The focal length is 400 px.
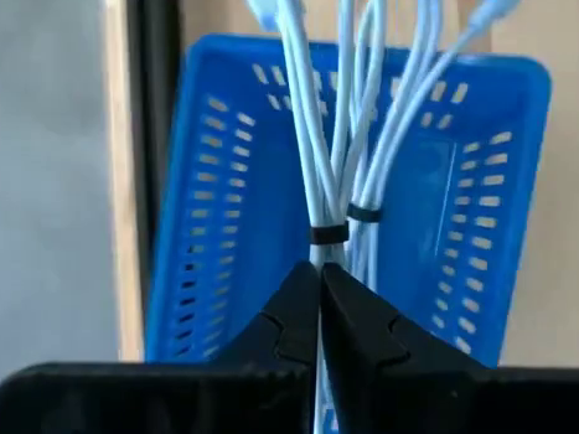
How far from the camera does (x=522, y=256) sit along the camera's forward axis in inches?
6.58

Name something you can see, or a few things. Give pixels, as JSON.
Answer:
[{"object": "black ties", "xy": [331, 231]}]

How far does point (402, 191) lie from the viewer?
174mm

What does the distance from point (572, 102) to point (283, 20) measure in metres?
0.125

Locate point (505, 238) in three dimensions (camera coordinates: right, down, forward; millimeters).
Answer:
(64, 6, 120)

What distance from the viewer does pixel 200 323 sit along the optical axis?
6.74 inches

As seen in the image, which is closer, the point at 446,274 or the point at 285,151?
the point at 446,274

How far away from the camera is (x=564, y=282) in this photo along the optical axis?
0.163 metres

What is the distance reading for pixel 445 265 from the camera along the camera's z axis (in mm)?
165

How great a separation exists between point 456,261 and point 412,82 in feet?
0.243

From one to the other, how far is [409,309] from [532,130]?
0.294 feet

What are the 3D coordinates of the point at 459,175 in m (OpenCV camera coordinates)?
(0.069, -0.017, 0.164)

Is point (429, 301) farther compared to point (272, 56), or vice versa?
point (429, 301)

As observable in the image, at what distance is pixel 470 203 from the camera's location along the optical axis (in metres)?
0.151

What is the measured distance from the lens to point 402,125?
4.83 inches

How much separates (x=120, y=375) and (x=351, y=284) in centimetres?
6.4

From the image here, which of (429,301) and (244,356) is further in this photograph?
(429,301)

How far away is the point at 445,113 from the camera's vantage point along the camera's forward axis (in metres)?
0.146
